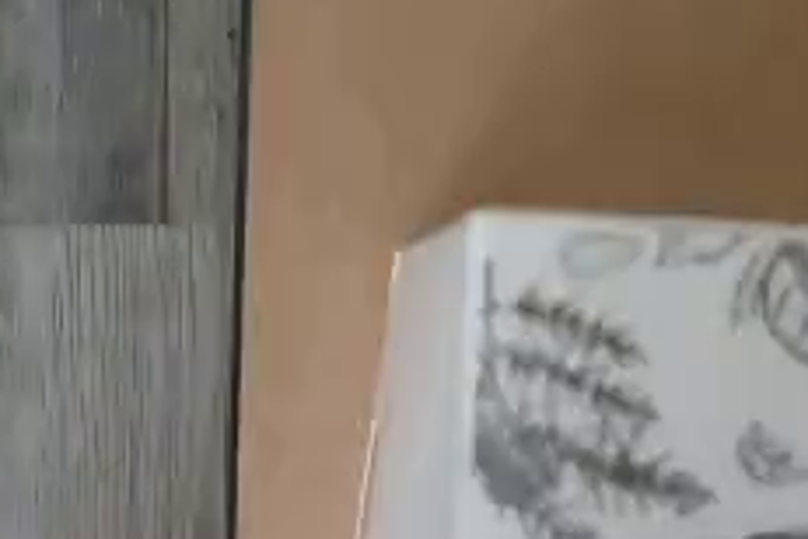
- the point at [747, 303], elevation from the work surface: 18.4 centimetres
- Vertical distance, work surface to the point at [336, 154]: 0.0 centimetres
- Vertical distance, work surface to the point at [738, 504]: 18.5 centimetres
